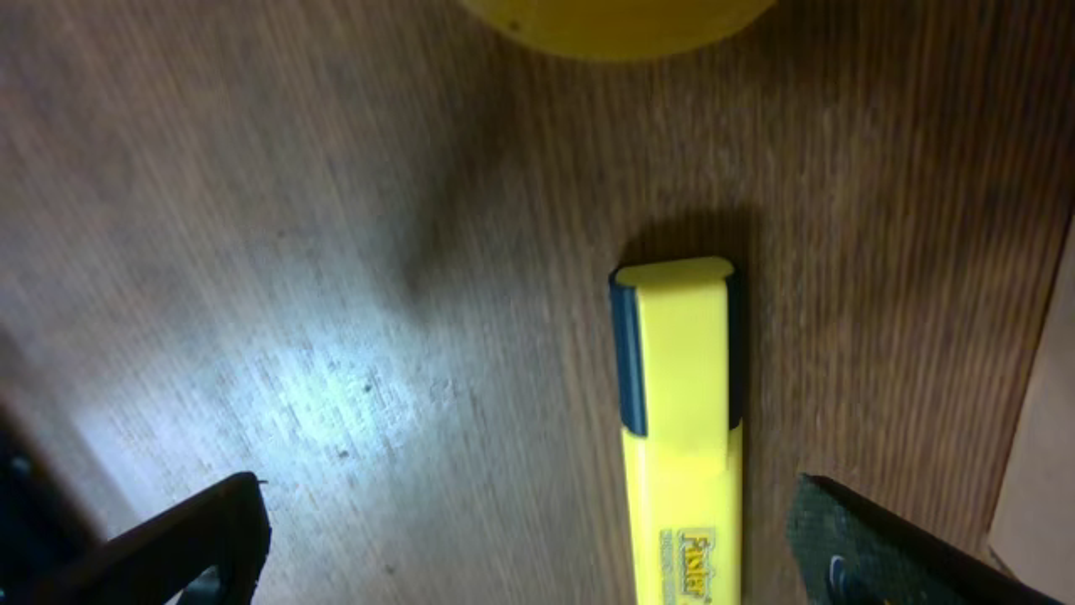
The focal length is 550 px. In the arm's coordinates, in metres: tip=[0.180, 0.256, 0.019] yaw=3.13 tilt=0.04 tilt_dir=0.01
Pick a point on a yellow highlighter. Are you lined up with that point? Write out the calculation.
Yellow highlighter: pixel (677, 308)
Where the gripper would land: (538, 395)
Offset right in the picture ≈ 0.025 m
Offset up in the picture ≈ 0.030 m
Picture right, in the arm's axes = (cos(yaw), sin(yaw)) = (cos(3.13), sin(3.13)) = (-1.000, 0.012)
Picture up, in the arm's axes = (-sin(yaw), cos(yaw)) = (-0.012, -1.000)
Move = offset right * picture right + offset up * picture up = 0.025 * (-1.000, 0.012) + 0.030 * (-0.012, -1.000) = (-0.025, -0.030) m
Target = tip + move = (0.180, 0.256) + (-0.025, -0.030) = (0.155, 0.226) m
Distance to move = sqrt((-0.025)^2 + (-0.030)^2) = 0.039 m
Lined up (within 0.02 m)? 0.039 >= 0.02, so no
